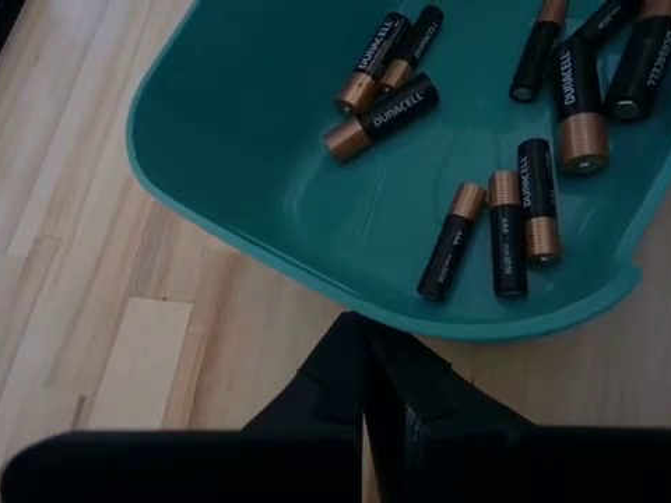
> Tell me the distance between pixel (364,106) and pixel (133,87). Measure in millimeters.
175
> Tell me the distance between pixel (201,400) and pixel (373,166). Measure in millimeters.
119
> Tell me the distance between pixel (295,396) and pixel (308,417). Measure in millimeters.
7
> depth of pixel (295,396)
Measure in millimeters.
66
